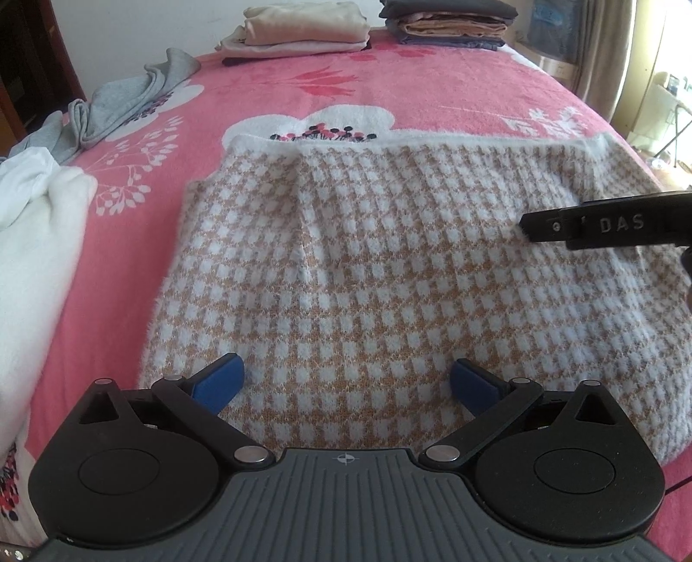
**Question:** Work out how far the point at (526, 70) is from the camera's viewpoint. Use cm.
**Answer:** The distance from the camera to the point at (526, 70) is 42.4 cm.

**Question:** Figure out the depth difference between the point at (402, 375) and the closer point at (553, 432)
Use cm.
**Answer:** The additional distance from the camera to the point at (402, 375), beyond the point at (553, 432), is 8.4 cm.

**Question:** How far off is the point at (285, 223) from whoever took this picture (cm)?
**Answer:** The z-distance from the camera to the point at (285, 223) is 18.9 cm.

**Question:** I'm trying to tell which is farther from the camera, the point at (411, 13) or the point at (545, 242).
**Answer:** Of the point at (411, 13) and the point at (545, 242), the one with the larger depth is the point at (411, 13).

**Question:** Estimate depth: the point at (569, 187). Use cm.
**Answer:** The point at (569, 187) appears at a camera distance of 19.0 cm.

